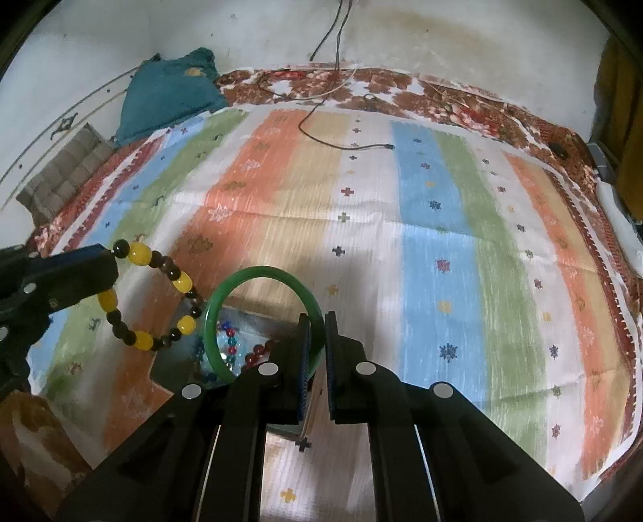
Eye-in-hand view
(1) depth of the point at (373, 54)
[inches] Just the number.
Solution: 26.2
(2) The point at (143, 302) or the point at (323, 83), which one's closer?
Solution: point at (143, 302)
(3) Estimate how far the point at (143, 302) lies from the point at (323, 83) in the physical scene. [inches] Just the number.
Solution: 32.4
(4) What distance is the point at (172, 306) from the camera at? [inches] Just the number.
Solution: 10.2
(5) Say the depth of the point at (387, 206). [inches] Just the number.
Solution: 14.2
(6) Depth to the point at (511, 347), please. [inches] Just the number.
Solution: 9.0
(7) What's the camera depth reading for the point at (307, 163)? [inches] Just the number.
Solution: 16.9
